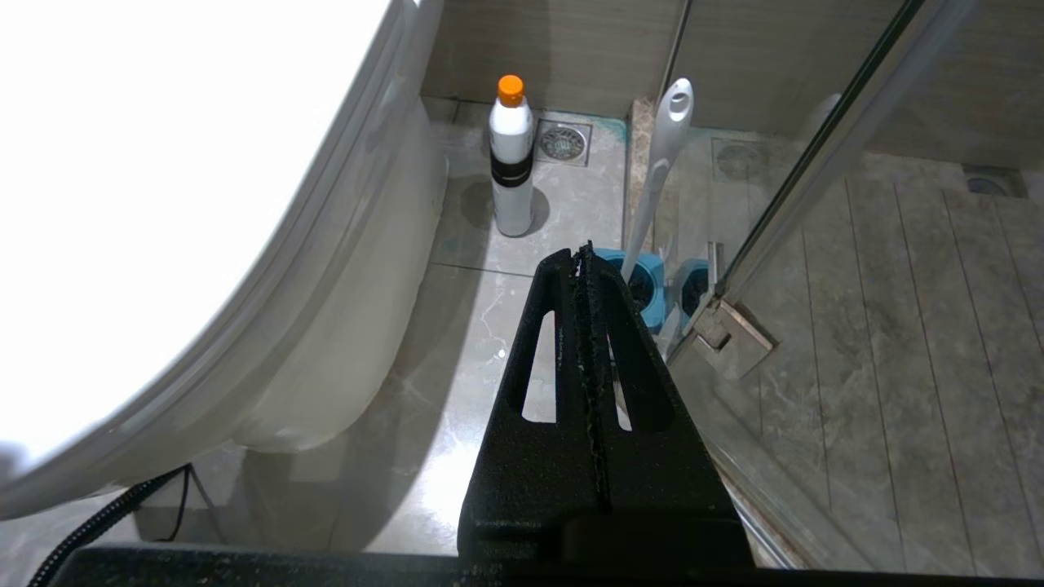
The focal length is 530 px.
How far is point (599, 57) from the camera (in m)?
0.846
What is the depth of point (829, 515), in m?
0.484
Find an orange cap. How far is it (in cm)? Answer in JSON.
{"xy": [509, 88], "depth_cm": 62.7}
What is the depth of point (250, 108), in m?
0.375
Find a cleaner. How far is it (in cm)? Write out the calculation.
Pixel: (512, 129)
Endpoints: (490, 155), (533, 155)
Apparent size = 533 - 490 = 43 px
True size ≈ 5.5 cm
Depth = focal length * true size / apparent size = 530 * 5.5 / 43 = 67.8 cm
